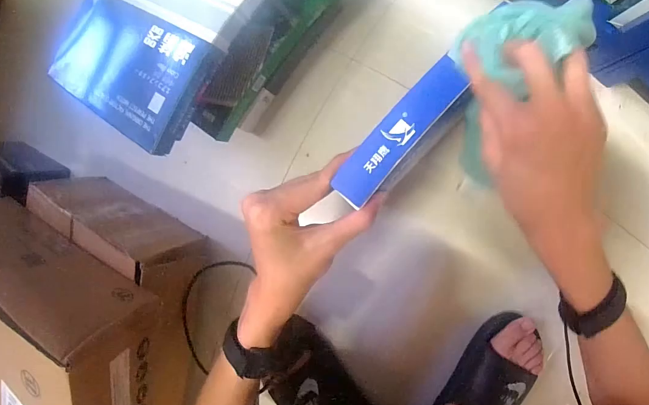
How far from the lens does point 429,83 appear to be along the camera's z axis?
26.5 centimetres

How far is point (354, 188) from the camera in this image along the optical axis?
278mm

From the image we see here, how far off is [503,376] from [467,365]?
0.06m

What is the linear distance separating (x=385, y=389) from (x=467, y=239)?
0.25 m

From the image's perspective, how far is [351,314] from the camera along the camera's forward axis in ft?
1.69

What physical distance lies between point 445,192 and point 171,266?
38.2 cm

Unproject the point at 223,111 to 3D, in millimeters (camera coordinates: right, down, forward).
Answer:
(-123, -106, 422)

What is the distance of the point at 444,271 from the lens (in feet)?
1.62

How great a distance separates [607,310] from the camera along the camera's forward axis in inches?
8.96

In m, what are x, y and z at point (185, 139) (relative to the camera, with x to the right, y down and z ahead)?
(-0.224, -0.101, 0.558)

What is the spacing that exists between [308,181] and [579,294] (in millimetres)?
227

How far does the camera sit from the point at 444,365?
49.2 centimetres

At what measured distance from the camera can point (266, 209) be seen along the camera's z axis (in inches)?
10.62

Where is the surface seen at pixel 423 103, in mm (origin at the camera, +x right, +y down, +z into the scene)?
(70, -75, 267)

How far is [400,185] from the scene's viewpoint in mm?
494

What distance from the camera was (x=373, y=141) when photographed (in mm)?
274
